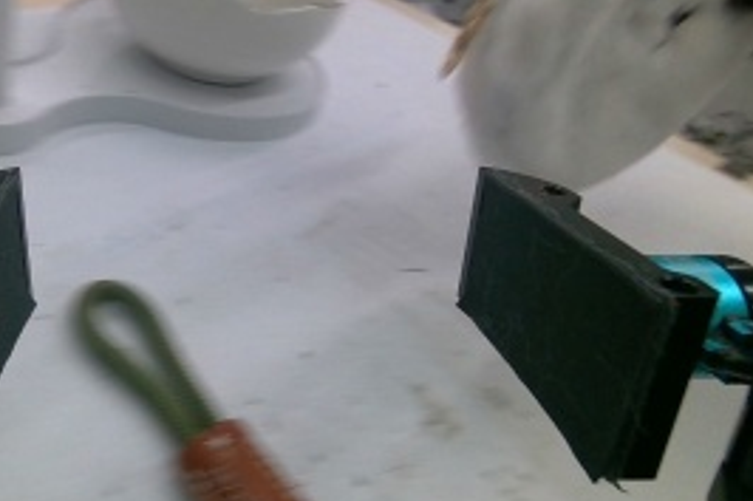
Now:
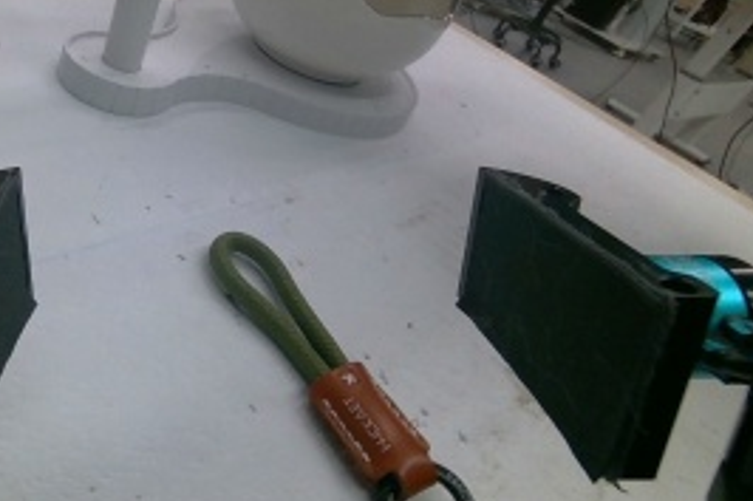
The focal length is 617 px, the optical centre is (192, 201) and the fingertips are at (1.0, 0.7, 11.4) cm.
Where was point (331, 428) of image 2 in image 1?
out of view
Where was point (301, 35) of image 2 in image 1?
[185, 40]
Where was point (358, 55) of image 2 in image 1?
[248, 53]
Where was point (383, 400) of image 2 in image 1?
[256, 463]
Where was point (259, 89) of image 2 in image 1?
[145, 103]
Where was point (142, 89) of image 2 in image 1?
[6, 124]
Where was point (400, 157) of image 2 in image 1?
[306, 155]
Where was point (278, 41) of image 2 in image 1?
[165, 47]
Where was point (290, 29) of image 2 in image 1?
[174, 35]
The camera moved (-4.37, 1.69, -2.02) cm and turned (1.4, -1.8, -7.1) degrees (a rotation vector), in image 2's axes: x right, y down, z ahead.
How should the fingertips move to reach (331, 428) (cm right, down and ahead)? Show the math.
Match in image 1: out of view, so can't triangulate
Depth by eye: about 18.1 cm
Right of the camera = (x - centre x) * depth / focal length = (331 - 192) * 18.1 / 617 = 4.1 cm
Down from the camera = (y - centre y) * depth / focal length = (428 - 201) * 18.1 / 617 = 6.7 cm
Offset = (right, down, depth) - fingertips = (4.1, 6.7, 18.1) - (1.0, 0.7, 11.4) = (3.1, 6.0, 6.7) cm
Would the fingertips close on that exact spot? no
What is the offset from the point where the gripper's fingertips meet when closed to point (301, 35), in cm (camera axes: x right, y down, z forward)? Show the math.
Match in image 1: (185, 40)
Lens distortion: small
With the camera's turn undone = (185, 40) rotated by (-1.4, 1.8, 7.1) degrees = (223, 57)
Shift in x = 223 - 301 = -78 px
Pixels from centre = 223 - 192 = 31 px
Depth = (focal length * move right - pixels from centre * move ahead) / shift = (617 * (-4.37) - 31 * (-2.02)) / (-78) = (-2696.29 - (-62.62)) / (-78) = -2633.67 / (-78) = 33.8 cm
Right of the camera = (x - centre x) * depth / focal length = (301 - 192) * 33.8 / 617 = 6.0 cm
Down from the camera = (y - centre y) * depth / focal length = (35 - 201) * 33.8 / 617 = -9.1 cm
Offset = (right, down, depth) - fingertips = (6.0, -9.1, 33.8) - (1.0, 0.7, 11.4) = (5.0, -9.8, 22.4) cm
Would the fingertips close on that exact spot? no
